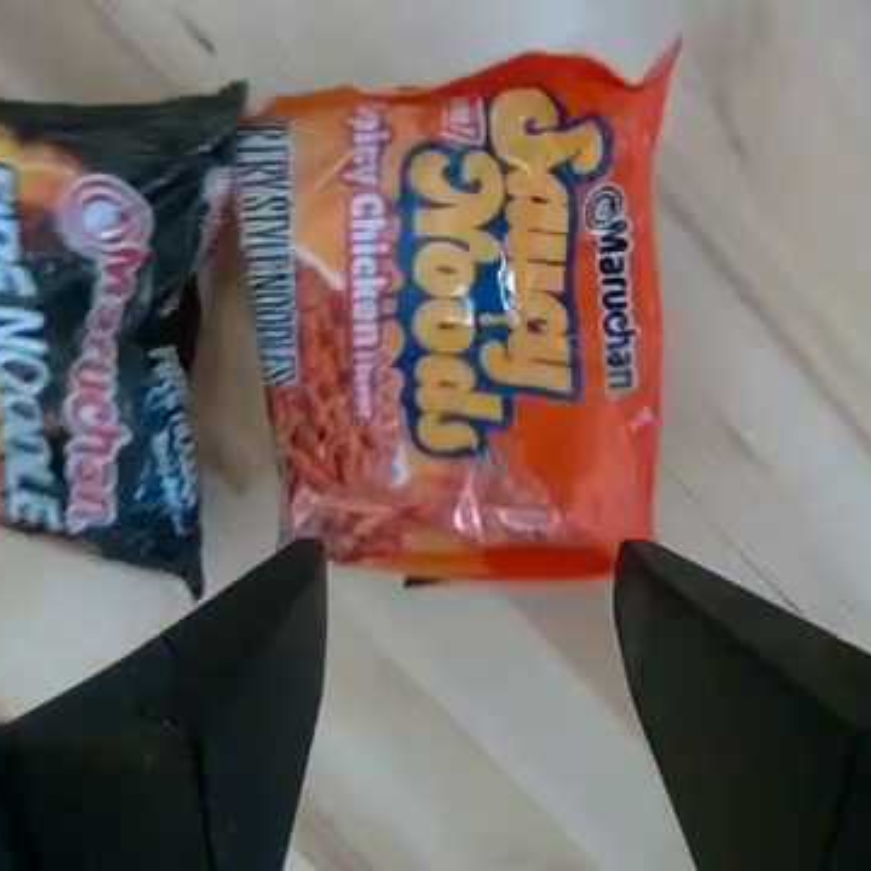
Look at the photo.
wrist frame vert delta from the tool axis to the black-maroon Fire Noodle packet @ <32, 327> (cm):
up by 1.0
